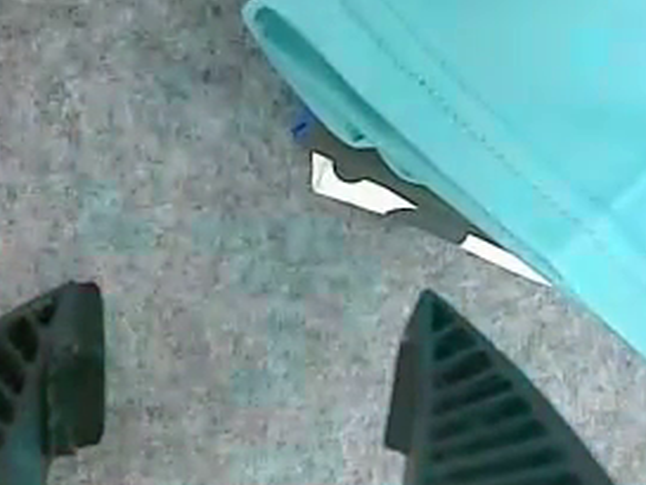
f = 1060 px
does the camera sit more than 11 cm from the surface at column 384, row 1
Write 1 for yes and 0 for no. 1
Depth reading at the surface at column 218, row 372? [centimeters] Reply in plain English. I'd estimate 28.4 cm.
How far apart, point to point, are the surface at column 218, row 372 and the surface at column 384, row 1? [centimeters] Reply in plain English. That's roughly 11.4 cm.
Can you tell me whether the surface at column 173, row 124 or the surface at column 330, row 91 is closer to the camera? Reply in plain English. It's the surface at column 330, row 91.
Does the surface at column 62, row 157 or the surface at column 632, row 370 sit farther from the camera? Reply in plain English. The surface at column 632, row 370 is the farther one.
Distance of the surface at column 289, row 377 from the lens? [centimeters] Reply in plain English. 29.0 cm, roughly.
